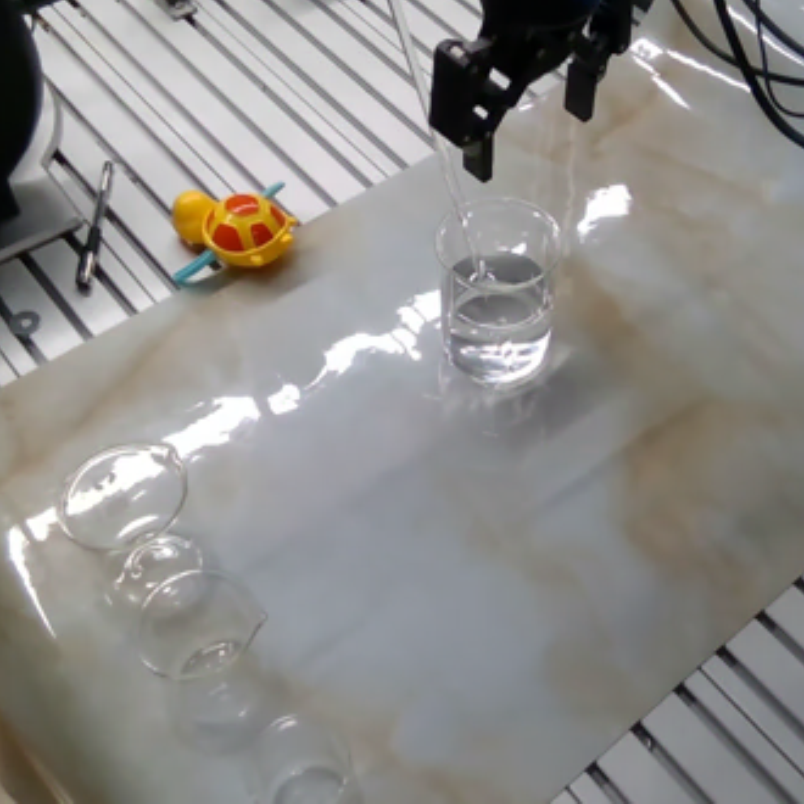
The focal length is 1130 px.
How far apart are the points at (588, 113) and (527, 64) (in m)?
0.101
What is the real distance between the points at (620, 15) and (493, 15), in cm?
10.4
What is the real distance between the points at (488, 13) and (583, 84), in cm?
11.6
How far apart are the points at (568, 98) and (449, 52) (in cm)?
14.3
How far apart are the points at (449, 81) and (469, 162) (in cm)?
6.6
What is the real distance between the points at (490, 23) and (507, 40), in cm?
1.4
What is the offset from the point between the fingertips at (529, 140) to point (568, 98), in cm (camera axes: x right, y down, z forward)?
2.7, -3.1, 1.5
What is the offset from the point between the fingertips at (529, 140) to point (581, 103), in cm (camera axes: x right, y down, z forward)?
3.4, -2.6, 0.8
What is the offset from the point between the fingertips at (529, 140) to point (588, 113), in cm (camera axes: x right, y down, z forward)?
3.9, -1.9, 0.7
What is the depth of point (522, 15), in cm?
62.9
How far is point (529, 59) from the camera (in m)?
0.660
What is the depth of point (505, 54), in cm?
65.4
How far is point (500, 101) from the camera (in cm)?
67.2
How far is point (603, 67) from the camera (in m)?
0.727
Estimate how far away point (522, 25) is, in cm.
64.8
